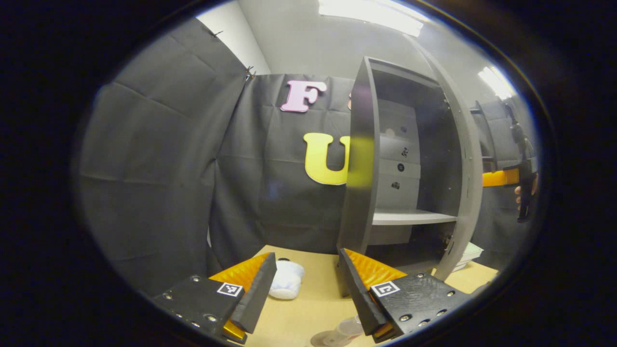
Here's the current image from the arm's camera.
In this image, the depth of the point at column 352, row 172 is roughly 23.2 inches.
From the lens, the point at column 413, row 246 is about 20.5 inches away.
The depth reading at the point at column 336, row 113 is 36.8 inches.
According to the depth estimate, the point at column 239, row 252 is 31.6 inches from the camera.
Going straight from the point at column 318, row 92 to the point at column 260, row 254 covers 48.9 inches.
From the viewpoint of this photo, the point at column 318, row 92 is 38.4 inches away.
